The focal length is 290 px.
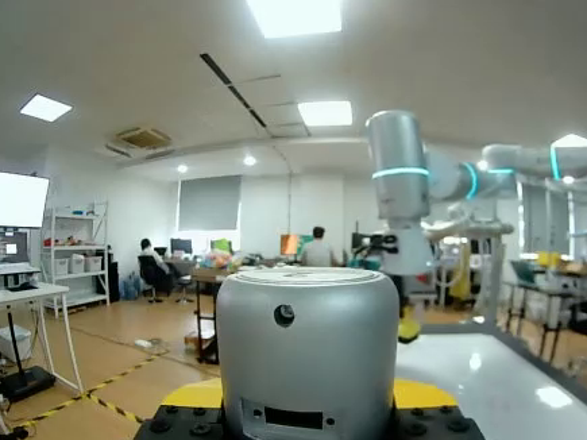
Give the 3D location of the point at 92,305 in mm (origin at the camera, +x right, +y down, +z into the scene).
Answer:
(-3340, 1257, 3695)

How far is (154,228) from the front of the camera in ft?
17.46

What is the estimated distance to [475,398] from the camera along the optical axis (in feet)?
1.03

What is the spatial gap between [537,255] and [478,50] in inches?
137.96

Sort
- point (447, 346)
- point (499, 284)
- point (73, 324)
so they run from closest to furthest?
point (447, 346), point (499, 284), point (73, 324)

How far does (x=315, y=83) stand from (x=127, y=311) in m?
3.97

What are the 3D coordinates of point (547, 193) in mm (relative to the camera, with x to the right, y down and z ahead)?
(4180, -629, 3374)

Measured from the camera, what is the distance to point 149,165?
4.80 metres

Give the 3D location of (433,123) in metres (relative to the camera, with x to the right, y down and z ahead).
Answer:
(1.808, -1.335, 3.315)

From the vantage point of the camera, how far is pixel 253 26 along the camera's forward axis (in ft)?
5.96

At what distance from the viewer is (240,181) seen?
529.5cm

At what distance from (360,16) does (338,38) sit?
323 millimetres

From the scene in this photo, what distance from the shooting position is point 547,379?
30.1 cm

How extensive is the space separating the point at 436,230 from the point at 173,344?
2.58 m

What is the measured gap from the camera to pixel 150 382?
5.475 feet

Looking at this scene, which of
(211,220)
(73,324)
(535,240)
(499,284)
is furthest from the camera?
(211,220)

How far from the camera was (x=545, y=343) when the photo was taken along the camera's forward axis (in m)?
1.85

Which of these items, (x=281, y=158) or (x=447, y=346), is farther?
(x=281, y=158)

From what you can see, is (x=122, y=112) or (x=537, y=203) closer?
(x=122, y=112)

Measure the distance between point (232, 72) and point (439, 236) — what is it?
230.0 centimetres

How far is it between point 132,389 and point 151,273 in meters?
3.46

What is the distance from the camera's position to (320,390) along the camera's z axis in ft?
0.19

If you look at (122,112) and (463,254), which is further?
(463,254)
